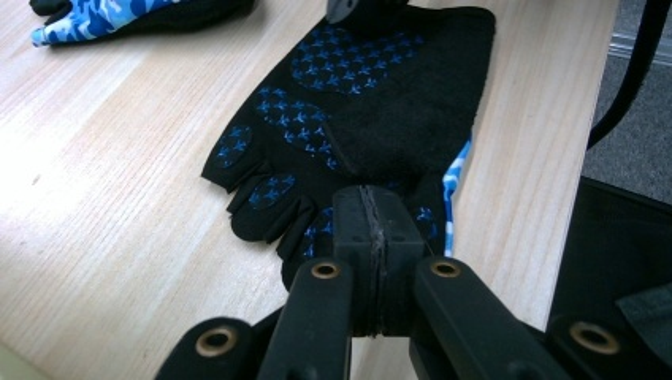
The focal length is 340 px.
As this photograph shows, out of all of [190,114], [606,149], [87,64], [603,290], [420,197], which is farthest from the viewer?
[606,149]

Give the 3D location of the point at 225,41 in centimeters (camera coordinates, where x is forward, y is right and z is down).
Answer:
(16.3, -5.2, -7.1)

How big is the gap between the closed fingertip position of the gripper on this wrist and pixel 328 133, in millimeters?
29

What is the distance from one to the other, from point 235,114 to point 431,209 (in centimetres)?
8.1

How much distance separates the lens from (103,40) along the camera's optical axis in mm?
173

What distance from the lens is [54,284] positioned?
11.7cm

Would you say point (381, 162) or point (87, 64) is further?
point (87, 64)

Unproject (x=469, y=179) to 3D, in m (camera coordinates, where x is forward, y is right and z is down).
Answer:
(0.120, 0.047, -0.003)

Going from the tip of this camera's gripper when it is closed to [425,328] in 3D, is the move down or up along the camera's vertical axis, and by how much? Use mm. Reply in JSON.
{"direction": "down", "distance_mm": 21}

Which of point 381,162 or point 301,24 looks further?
point 301,24

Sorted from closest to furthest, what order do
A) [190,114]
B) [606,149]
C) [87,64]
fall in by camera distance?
[190,114] → [87,64] → [606,149]

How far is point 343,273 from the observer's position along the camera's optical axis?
6.4 centimetres

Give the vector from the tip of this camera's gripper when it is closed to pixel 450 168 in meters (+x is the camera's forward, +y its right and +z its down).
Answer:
(0.002, 0.028, -0.014)

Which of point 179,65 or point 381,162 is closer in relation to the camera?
point 381,162

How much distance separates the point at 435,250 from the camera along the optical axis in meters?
0.090

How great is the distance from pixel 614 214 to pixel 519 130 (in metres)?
0.224

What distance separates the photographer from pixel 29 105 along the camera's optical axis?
0.157 m

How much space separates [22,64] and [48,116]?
44 millimetres

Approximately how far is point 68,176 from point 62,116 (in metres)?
0.035

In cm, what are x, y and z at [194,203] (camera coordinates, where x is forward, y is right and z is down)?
(12.6, -5.2, 0.5)

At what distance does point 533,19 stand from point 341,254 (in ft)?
0.482

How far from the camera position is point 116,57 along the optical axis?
0.166 meters

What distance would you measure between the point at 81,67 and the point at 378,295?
181mm

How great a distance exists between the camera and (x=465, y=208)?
0.115 metres

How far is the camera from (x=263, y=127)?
0.125 meters

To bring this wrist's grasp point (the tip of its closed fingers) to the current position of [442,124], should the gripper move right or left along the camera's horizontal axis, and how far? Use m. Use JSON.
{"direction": "right", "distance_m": 0.027}

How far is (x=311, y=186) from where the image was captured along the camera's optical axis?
0.382ft
